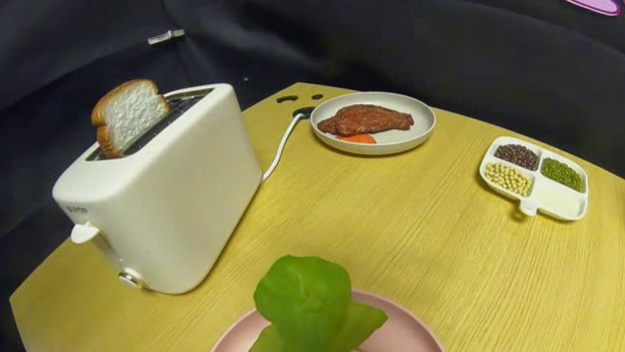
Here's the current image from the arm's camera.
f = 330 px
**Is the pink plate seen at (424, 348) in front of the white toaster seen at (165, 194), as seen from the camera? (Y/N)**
Y

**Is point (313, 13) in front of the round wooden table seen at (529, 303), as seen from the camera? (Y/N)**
N

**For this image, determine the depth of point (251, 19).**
77.9 cm

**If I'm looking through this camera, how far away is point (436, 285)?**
28.2 cm

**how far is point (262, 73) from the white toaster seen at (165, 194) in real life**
73.0 cm

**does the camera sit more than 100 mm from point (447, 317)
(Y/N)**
Y

